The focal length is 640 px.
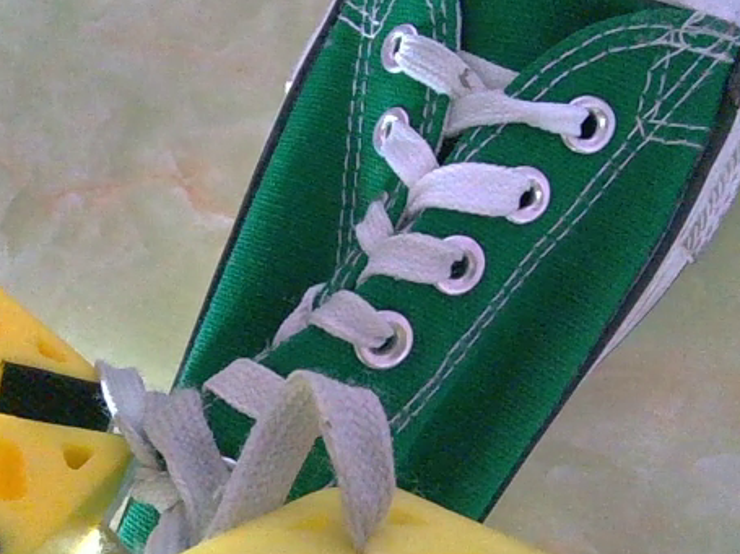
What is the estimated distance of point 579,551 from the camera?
0.134m

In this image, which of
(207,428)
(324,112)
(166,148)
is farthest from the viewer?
(166,148)

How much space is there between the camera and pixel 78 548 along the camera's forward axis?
91mm

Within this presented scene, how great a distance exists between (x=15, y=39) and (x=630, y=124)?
18.6 cm

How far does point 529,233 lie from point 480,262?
0.011 m

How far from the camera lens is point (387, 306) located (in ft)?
0.331

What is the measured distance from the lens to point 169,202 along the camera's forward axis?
0.172 m

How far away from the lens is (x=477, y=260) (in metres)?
0.104

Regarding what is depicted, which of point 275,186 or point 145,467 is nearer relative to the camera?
point 145,467

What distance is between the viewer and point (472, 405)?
110mm

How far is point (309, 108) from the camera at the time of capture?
0.134 m

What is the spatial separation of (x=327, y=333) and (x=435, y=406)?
2.4cm

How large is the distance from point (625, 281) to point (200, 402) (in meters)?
0.074

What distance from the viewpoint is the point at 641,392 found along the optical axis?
136 mm

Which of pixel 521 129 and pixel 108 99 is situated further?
pixel 108 99

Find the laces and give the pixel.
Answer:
(309,441)

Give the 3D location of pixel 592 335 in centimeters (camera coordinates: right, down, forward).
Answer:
(3.9, 1.0, 11.1)

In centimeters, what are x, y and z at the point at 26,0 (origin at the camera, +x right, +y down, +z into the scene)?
(-11.0, -8.9, 19.7)
